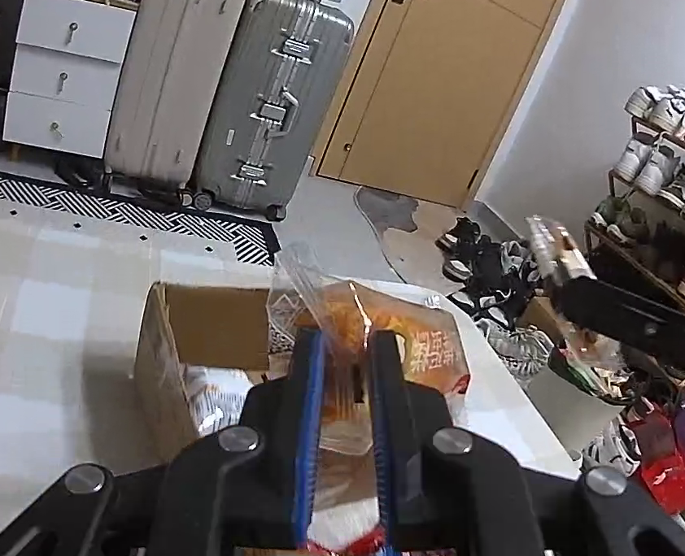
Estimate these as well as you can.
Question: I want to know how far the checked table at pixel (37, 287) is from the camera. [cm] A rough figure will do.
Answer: It's 54 centimeters away.

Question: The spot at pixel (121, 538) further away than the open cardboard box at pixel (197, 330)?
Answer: nope

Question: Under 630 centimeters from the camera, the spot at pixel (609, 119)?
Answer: yep

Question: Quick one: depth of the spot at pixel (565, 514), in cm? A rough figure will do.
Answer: 7 centimeters.

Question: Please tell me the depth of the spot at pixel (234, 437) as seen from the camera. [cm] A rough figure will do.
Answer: Roughly 8 centimeters from the viewpoint.

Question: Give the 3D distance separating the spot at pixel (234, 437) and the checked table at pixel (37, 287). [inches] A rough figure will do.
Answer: ~23 inches

